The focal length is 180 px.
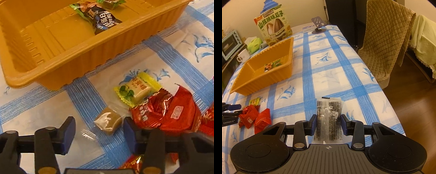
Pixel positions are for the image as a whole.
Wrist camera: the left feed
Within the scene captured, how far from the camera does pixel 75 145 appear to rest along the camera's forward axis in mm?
167

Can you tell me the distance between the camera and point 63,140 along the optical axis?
9.3 cm

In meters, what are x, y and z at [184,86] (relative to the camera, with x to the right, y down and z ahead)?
(0.090, 0.000, 0.194)

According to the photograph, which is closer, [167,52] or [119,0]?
[167,52]

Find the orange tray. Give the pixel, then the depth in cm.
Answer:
[13,60], 14.9 cm

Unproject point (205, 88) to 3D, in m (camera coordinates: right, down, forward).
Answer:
(0.118, 0.003, 0.190)

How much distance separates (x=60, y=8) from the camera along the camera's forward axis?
0.297 m

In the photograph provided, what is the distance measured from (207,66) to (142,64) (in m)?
0.090

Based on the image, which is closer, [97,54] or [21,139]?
[21,139]

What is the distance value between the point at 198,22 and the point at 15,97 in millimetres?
302

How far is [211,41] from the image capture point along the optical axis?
232mm

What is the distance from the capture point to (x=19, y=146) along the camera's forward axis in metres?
0.084

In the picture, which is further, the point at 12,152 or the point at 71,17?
the point at 71,17

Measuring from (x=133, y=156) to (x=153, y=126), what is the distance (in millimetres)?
30

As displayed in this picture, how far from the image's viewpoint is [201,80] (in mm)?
197

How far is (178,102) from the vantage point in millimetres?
148

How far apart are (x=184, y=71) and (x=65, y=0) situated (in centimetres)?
23.9

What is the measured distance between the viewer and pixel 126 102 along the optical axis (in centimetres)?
17.9
